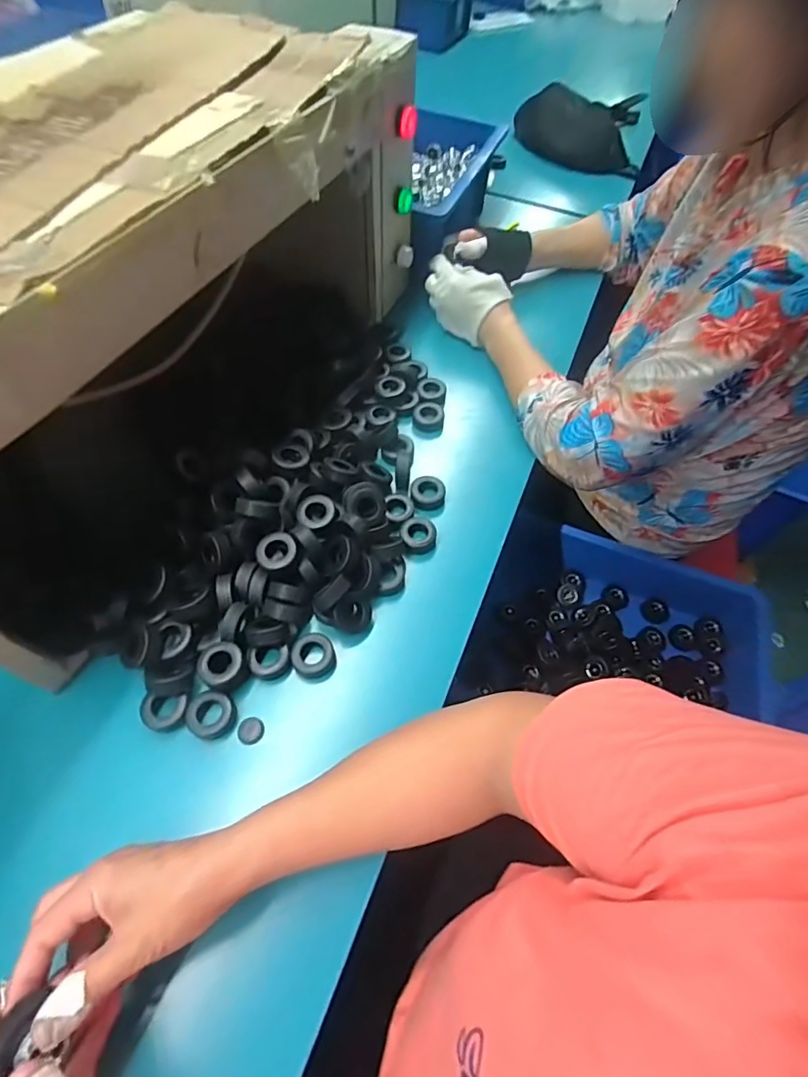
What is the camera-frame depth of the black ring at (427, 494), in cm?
54.3
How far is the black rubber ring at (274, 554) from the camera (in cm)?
46.2
